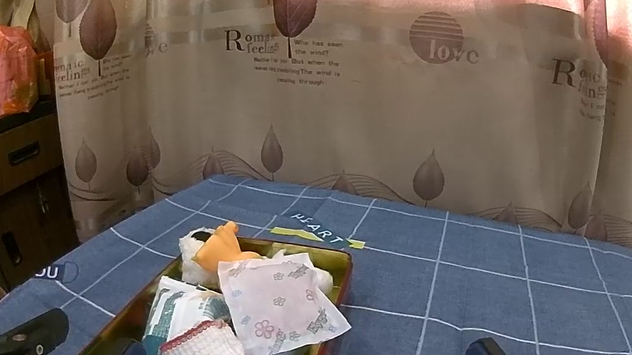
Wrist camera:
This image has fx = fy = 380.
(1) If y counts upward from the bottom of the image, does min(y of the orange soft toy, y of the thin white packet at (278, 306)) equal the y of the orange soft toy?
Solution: no
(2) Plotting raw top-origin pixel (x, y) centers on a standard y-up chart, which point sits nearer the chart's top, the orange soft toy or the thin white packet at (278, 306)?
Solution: the thin white packet
